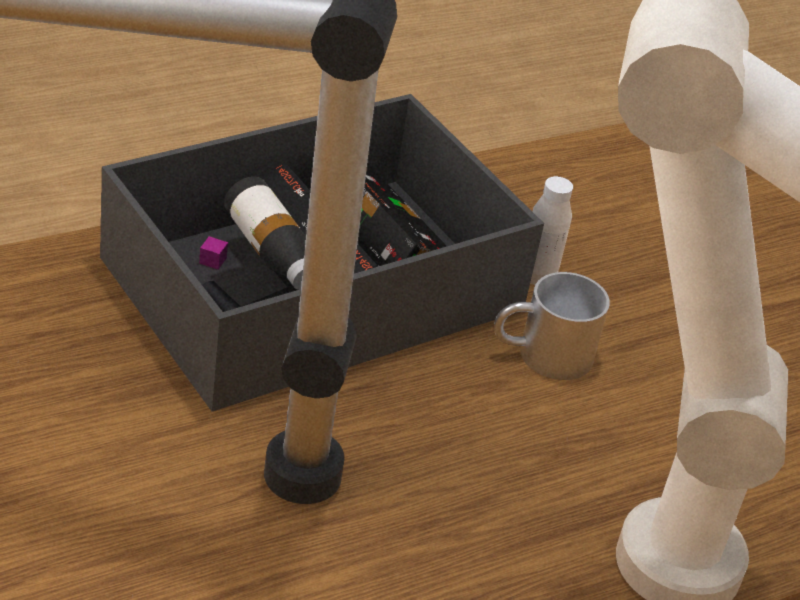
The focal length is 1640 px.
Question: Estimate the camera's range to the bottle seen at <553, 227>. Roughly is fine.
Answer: Around 1.8 meters.

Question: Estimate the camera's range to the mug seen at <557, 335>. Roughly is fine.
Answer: Around 1.7 meters.

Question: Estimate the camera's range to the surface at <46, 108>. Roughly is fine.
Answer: Around 3.2 meters.

